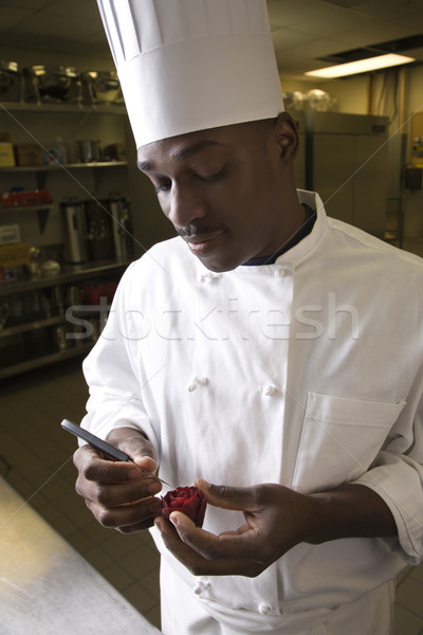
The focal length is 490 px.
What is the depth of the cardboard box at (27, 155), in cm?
383.4
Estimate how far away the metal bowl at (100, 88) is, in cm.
407.8
